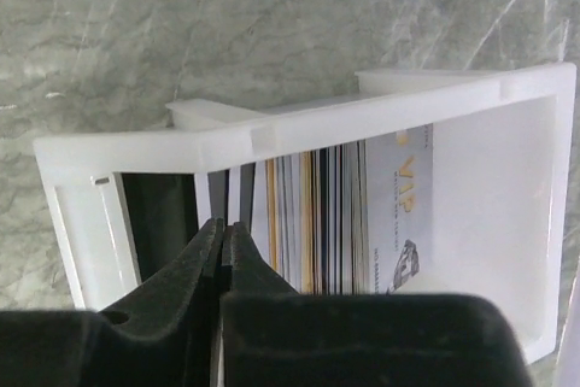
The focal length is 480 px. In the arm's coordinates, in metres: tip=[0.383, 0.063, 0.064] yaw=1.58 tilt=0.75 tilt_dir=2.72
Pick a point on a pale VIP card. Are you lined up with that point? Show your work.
Pale VIP card: pixel (399, 158)
Spot straight below the gripper: (211, 205)
Offset right in the image ≈ 0.088 m
Offset up in the image ≈ 0.011 m
Image right, in the arm's axes = (cos(yaw), sin(yaw)) = (cos(1.58), sin(1.58)) = (-0.009, 1.000)
Image up, in the arm's axes = (-sin(yaw), cos(yaw)) = (-1.000, -0.009)
Move = offset right × image right + offset up × image up = 0.088 × (-0.009, 1.000) + 0.011 × (-1.000, -0.009) = (-0.012, 0.088) m
New position = tip + move = (0.383, 0.063) + (-0.012, 0.088) = (0.371, 0.151) m
Distance to move = √((-0.012)² + 0.088²) = 0.089 m
Lined up (within 0.02 m)? 0.089 ≥ 0.02, so no
